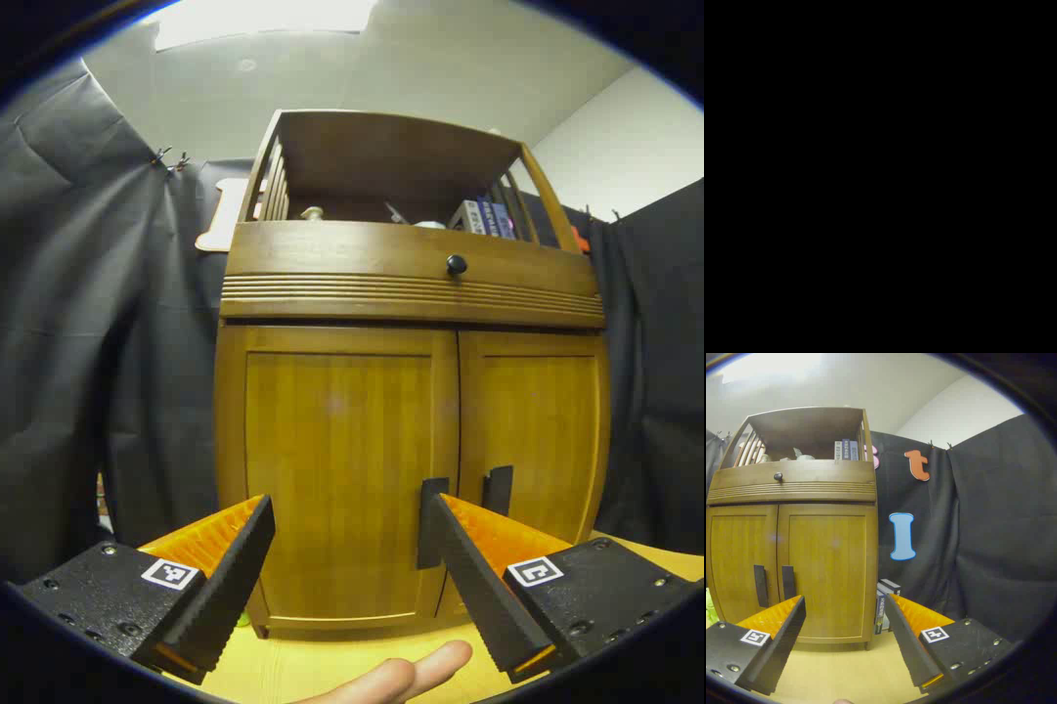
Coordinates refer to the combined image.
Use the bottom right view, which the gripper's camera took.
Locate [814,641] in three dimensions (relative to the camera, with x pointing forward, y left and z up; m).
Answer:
(0.359, 0.192, -0.435)

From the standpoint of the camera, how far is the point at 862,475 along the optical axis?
449 mm

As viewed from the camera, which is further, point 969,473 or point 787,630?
point 969,473

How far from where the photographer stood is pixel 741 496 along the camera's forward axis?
311mm

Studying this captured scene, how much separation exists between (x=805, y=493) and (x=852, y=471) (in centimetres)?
16.1

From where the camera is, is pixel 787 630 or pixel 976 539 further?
pixel 976 539

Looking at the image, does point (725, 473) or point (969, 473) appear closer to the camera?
point (725, 473)

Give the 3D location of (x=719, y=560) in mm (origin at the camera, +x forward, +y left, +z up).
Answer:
(263, 471, -112)

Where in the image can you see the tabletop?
[833,670]

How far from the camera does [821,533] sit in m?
0.396

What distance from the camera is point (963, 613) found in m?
0.827

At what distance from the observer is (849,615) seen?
400 mm

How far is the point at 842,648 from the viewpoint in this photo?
1.483ft

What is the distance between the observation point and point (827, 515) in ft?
1.330

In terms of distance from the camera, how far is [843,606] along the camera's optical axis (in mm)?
397

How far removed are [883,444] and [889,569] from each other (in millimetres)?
1046

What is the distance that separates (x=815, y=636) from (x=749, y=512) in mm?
501

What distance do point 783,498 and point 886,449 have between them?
39.06 inches
